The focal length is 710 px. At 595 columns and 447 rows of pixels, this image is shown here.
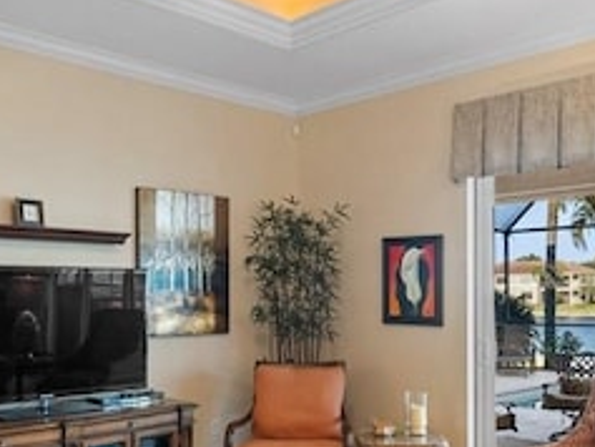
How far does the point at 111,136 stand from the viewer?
15.1 ft

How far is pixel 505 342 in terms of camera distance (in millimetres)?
4503

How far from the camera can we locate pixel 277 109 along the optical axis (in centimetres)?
554

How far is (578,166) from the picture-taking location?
4.17 metres

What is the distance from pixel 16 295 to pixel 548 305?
3.14m

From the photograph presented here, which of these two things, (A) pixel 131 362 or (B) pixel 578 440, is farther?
(A) pixel 131 362

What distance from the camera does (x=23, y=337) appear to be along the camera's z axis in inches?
146

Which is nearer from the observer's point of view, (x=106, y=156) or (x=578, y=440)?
(x=578, y=440)

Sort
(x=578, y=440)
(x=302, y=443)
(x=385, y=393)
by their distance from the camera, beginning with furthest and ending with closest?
(x=385, y=393)
(x=302, y=443)
(x=578, y=440)

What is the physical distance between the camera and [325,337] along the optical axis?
5167 mm

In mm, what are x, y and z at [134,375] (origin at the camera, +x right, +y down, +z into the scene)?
(-943, 899, 4086)

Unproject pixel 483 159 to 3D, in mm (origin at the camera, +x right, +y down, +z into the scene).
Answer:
(1148, -374, 4352)

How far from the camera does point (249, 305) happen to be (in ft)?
16.9

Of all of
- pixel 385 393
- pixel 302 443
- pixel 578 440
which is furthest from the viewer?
pixel 385 393

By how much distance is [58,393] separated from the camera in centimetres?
381

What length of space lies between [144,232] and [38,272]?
95cm

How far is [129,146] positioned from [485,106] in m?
2.26

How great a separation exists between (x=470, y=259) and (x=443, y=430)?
1.12 metres

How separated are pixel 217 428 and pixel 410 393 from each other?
1.39 m

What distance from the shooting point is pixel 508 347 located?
450 centimetres

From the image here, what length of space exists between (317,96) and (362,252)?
4.03ft

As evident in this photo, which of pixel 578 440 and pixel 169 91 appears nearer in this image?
pixel 578 440

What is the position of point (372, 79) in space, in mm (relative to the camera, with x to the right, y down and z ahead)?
(530, -965, 4982)
